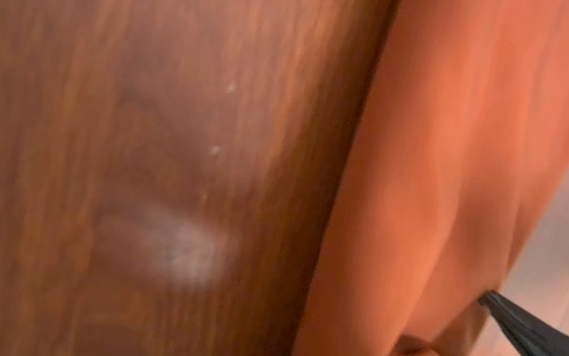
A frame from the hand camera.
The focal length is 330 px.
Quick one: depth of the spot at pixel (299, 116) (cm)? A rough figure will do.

9

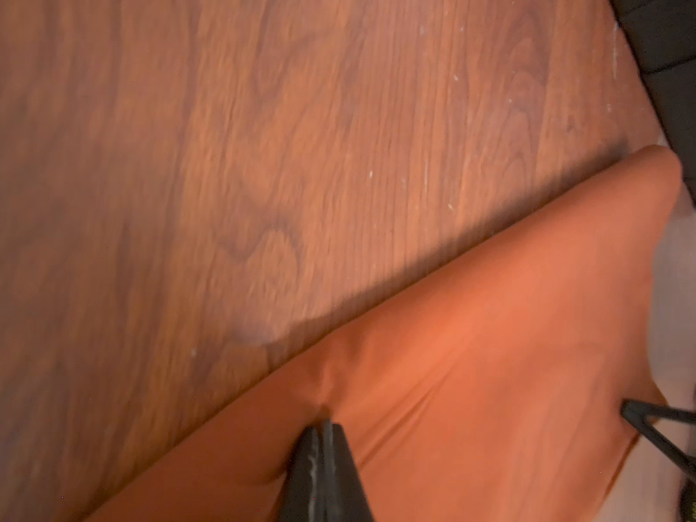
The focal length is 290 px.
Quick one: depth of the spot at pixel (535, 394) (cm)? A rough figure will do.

17

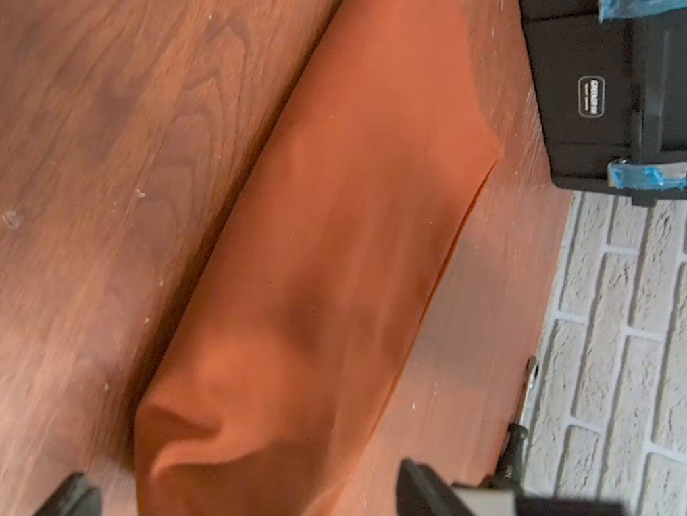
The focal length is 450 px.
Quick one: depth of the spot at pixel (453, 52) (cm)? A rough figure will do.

34

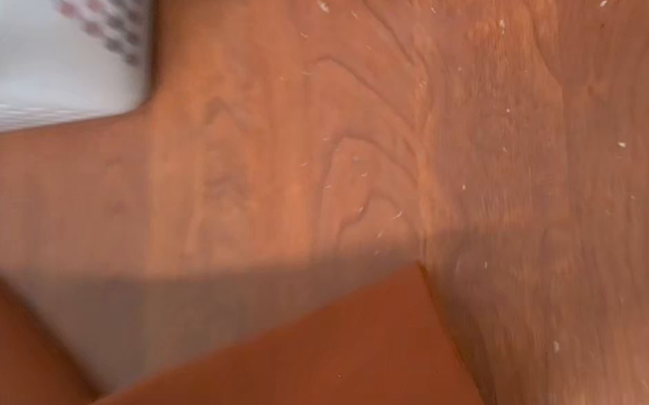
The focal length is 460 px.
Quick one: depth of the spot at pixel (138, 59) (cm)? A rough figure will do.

26

